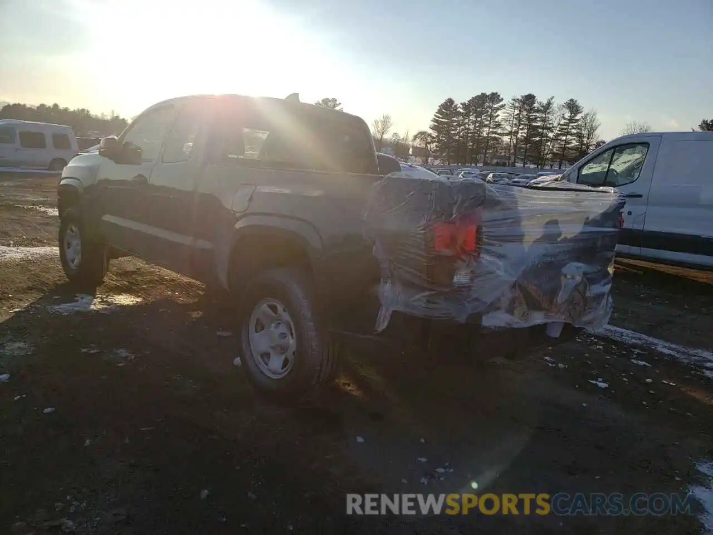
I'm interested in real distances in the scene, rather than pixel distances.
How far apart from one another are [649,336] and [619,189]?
3.83m

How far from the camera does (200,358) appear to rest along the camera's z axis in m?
4.03

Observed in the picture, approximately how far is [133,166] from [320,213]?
2695mm

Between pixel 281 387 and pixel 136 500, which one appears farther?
pixel 281 387

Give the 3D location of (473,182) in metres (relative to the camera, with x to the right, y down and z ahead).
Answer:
(0.55, -0.40, 2.39)

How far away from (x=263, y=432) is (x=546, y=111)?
84857 mm

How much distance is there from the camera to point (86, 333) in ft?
14.3

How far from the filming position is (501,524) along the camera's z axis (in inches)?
93.9

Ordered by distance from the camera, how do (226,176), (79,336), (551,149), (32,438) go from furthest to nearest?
(551,149) > (79,336) > (226,176) > (32,438)

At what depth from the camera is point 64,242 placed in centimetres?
580

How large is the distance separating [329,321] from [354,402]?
2.74 feet

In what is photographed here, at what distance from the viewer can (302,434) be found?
3004mm

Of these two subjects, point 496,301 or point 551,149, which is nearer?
point 496,301

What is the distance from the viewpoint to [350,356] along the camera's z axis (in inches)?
167

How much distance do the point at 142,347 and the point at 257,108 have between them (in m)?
2.14

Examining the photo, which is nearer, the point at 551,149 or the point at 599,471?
the point at 599,471

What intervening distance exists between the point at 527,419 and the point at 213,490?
2031 millimetres

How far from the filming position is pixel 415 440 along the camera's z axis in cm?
303

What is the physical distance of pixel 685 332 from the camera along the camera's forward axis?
5453 millimetres

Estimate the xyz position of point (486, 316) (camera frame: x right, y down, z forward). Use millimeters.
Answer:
(625, 234, 2449)

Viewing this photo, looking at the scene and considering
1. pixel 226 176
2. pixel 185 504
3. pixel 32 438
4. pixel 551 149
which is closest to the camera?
pixel 185 504

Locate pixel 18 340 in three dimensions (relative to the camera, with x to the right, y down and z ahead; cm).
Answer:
(-271, 58, 409)

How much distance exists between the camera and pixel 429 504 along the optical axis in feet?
8.13
